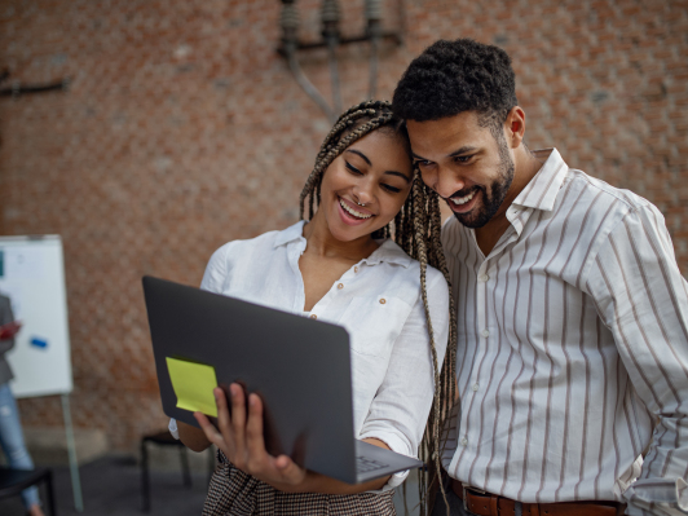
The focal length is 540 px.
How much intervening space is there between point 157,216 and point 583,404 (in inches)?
159

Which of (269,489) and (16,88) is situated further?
(16,88)

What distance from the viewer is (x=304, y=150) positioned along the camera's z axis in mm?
4191

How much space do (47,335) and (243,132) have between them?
7.16ft

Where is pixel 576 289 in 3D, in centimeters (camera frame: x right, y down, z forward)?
(50, 7, 116)

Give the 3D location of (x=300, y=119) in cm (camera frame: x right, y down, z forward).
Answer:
(-34, -107, 418)

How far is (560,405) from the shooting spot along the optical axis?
117 cm

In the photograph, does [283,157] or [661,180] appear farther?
[283,157]

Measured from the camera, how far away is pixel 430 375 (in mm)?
1278

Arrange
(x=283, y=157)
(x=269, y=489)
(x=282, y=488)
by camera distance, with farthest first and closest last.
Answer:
(x=283, y=157) > (x=269, y=489) > (x=282, y=488)

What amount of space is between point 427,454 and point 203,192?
3.44 meters

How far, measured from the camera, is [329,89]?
4.13 m

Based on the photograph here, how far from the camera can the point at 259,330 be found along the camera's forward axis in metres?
0.90

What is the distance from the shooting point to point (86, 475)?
14.5 feet

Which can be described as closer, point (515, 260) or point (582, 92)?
point (515, 260)

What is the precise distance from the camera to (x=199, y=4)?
173 inches

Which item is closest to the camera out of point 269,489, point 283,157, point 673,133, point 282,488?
point 282,488

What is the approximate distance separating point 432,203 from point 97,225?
4008 millimetres

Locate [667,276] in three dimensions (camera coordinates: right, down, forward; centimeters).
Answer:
(62, 3, 104)

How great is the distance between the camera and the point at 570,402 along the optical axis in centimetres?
117

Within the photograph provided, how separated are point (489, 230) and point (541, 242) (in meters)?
0.18

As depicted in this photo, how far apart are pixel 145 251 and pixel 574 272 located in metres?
4.08

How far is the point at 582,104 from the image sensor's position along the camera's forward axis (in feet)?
11.8
